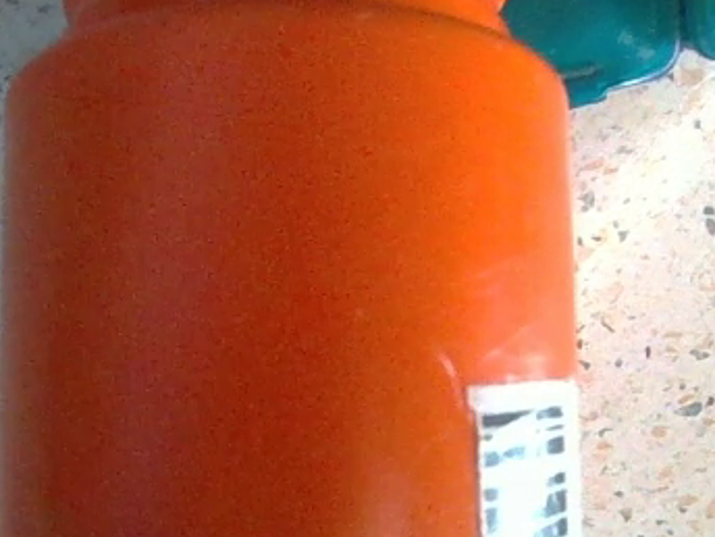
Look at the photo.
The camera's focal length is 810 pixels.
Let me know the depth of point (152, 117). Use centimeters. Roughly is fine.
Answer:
5
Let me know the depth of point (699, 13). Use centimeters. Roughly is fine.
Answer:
11
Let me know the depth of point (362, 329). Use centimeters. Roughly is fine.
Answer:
5
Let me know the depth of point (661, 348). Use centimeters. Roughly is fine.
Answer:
14
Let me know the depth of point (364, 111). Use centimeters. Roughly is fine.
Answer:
6
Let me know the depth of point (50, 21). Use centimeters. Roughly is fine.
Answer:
12
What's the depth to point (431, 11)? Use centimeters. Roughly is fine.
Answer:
7
